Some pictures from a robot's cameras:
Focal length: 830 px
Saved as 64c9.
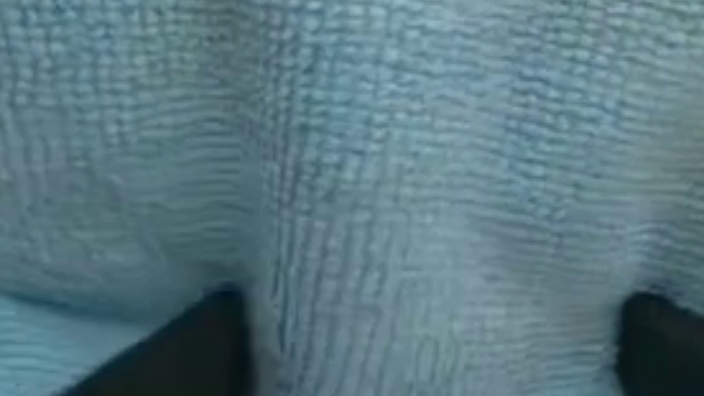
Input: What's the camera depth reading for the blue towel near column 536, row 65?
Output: 9 cm
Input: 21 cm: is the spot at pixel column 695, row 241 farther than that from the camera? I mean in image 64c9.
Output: no
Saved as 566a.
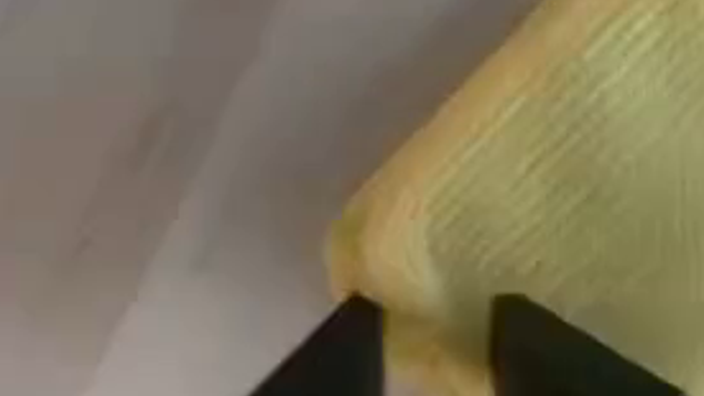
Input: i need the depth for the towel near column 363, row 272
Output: 11 cm
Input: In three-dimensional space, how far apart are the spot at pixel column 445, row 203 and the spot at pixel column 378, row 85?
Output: 2 cm
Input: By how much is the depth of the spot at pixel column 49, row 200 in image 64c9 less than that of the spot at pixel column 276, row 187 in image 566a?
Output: 3 cm
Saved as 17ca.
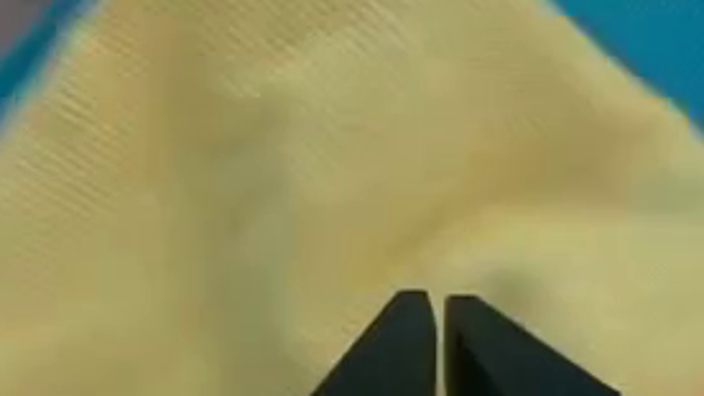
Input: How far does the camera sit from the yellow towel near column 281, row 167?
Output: 17 cm
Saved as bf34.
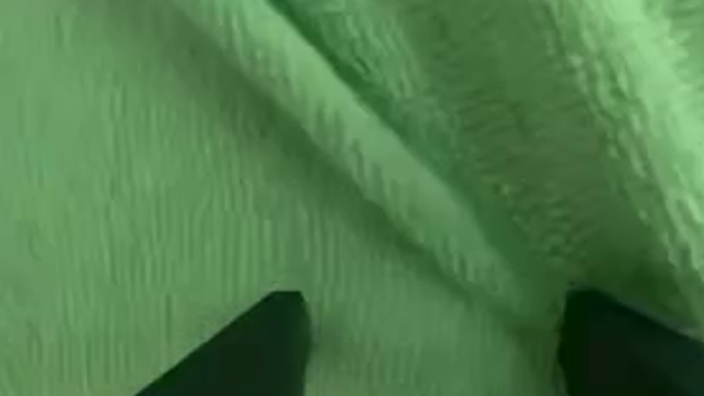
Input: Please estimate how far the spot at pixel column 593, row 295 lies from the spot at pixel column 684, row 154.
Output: 2 cm
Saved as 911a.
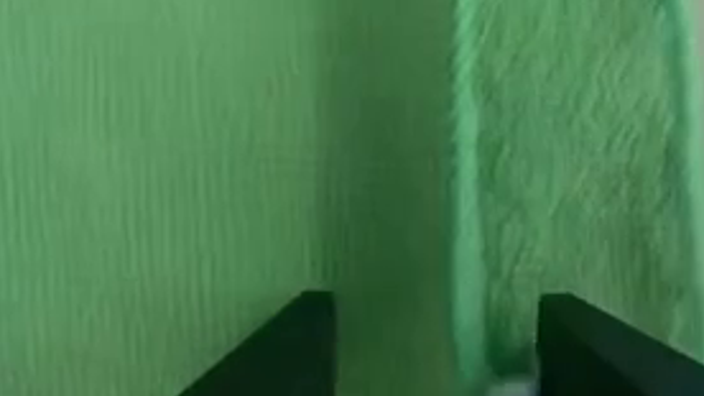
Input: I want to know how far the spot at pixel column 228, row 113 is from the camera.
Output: 11 cm
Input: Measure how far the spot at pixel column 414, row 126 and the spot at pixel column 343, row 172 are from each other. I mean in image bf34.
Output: 1 cm
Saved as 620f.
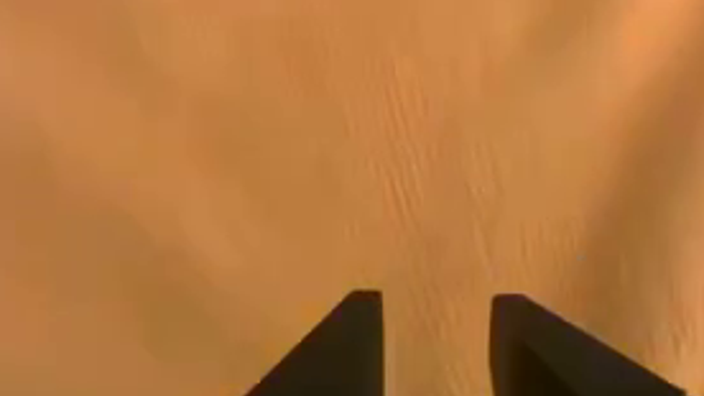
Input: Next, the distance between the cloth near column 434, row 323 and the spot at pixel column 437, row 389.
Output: 1 cm
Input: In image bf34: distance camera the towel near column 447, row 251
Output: 10 cm
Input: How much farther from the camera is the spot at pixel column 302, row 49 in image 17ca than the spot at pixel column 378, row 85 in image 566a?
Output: 6 cm
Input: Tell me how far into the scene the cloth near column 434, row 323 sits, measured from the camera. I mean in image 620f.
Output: 15 cm
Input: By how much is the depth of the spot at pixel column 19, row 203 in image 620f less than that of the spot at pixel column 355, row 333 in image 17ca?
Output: 3 cm
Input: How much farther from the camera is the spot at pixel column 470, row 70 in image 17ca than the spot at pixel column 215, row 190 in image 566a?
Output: 6 cm
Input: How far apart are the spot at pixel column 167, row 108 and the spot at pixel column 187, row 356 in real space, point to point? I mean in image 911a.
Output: 3 cm
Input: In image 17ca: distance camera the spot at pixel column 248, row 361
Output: 18 cm
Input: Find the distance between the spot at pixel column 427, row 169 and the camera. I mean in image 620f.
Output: 15 cm
